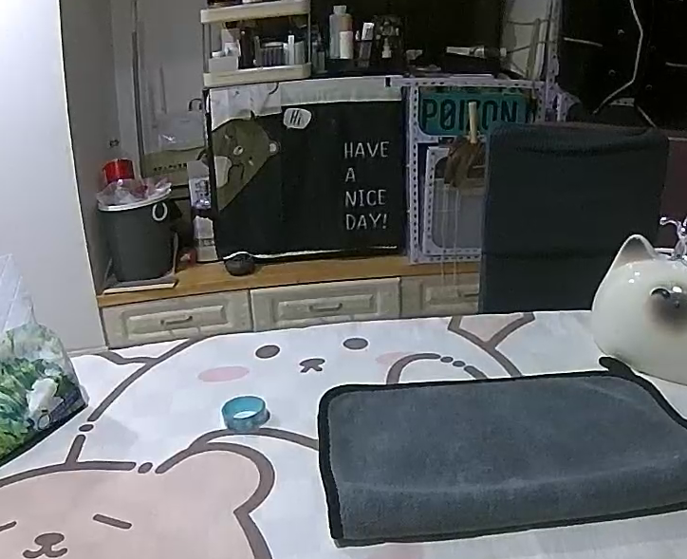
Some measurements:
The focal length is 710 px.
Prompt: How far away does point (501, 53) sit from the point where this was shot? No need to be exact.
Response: Maybe 242 cm.

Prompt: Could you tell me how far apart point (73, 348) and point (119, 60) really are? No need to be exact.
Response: Approximately 102 cm.

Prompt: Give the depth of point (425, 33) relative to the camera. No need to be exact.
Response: Approximately 242 cm.

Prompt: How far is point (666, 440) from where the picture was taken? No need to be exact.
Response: I'd say 50 cm.

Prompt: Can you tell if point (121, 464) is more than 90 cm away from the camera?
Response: No.

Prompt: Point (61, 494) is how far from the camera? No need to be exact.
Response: 52 cm.

